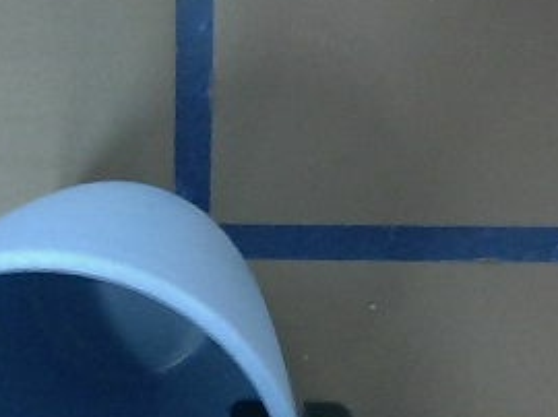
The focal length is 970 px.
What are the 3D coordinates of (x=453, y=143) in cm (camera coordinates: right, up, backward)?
(4.9, 1.8, -27.5)

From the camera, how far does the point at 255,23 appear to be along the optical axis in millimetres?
264

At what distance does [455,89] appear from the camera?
0.889 ft

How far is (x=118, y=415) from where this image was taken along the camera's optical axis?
24.7 cm

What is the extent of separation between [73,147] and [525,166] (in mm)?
128

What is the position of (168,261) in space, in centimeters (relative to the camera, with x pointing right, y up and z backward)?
(-2.0, -0.9, -17.2)

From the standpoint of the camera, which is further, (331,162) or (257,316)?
(331,162)

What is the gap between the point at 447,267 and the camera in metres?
0.285

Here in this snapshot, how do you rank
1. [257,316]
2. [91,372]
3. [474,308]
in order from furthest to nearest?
[474,308], [91,372], [257,316]

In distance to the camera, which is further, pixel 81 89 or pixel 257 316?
pixel 81 89

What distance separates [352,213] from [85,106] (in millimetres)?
82

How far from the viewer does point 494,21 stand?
266 mm

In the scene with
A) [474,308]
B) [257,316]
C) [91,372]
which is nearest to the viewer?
[257,316]

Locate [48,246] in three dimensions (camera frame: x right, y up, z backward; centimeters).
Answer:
(-3.8, -0.6, -15.8)

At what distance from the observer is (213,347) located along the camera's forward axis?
26.4 cm

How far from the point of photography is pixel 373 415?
0.296 m

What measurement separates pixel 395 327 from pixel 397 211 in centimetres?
3.5

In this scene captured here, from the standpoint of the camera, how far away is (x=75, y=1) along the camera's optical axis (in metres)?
0.261

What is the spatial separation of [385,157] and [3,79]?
0.110 meters

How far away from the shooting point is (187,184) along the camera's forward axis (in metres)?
0.275

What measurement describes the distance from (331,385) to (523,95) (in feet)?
0.330
